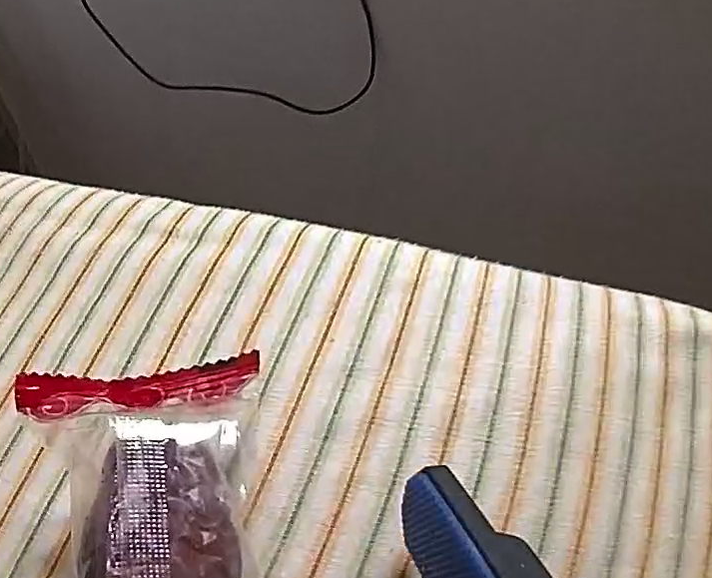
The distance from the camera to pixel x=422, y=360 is 155 millimeters.
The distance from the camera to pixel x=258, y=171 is 582 millimeters.
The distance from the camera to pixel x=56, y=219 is 184 millimeters.
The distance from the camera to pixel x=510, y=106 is 464 millimeters.
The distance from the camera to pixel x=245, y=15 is 448 millimeters.
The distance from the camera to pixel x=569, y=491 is 134 millimeters.
